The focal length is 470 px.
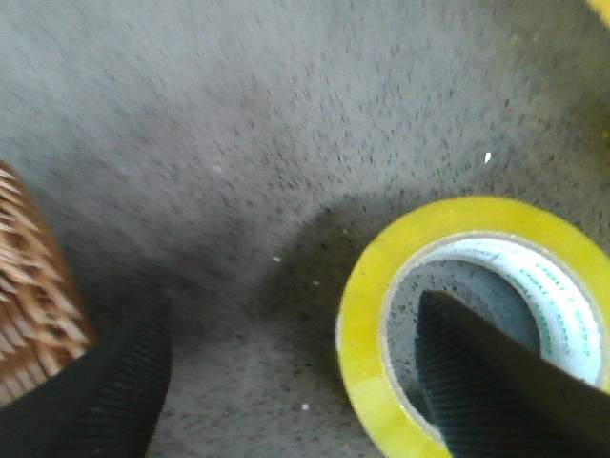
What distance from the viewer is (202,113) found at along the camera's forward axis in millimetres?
263

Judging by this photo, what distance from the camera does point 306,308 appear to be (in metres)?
0.23

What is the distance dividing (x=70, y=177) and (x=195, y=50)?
102mm

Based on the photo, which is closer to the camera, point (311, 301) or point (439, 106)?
point (311, 301)

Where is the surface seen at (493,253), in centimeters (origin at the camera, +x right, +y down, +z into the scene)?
(8.2, 2.0, 20.5)

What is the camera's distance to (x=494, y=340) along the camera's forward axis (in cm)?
8.7

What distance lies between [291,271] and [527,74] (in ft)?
0.56

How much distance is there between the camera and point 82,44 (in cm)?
27.8

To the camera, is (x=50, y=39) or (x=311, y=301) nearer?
(x=311, y=301)

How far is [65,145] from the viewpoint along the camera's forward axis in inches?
9.89

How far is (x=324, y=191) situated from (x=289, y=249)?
37 mm

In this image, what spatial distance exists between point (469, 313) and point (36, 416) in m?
0.08

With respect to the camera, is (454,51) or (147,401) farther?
(454,51)

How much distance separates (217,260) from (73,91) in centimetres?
13.0

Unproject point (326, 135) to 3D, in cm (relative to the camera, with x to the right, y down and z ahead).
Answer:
(1.2, -4.1, 26.0)

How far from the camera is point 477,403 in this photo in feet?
0.28

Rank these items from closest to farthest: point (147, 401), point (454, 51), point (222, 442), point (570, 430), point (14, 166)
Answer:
point (570, 430) → point (147, 401) → point (222, 442) → point (14, 166) → point (454, 51)

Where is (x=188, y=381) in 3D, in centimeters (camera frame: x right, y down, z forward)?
(-5.4, 8.0, 21.6)

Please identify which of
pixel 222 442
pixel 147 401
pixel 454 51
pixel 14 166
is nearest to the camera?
pixel 147 401

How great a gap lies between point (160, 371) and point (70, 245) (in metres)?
0.16

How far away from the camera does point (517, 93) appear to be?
25.9cm

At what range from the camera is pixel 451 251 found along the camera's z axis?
0.687ft

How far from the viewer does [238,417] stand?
212mm
